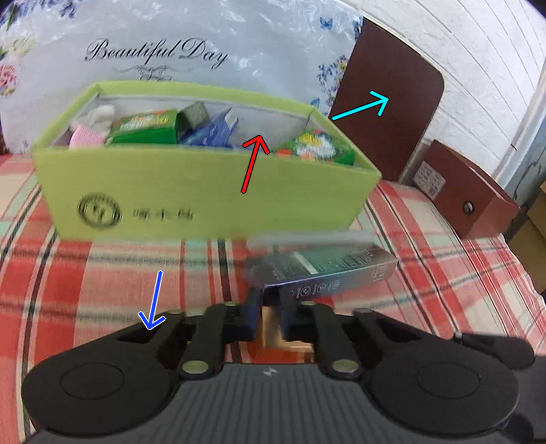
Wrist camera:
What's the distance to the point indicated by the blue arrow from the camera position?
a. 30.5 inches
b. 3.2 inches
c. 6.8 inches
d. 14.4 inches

b

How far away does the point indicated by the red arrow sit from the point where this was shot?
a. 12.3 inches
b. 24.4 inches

a

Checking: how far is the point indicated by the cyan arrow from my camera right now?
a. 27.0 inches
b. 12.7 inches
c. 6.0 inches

b

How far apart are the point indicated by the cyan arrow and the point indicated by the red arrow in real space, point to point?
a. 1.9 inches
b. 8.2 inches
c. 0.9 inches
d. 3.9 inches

b

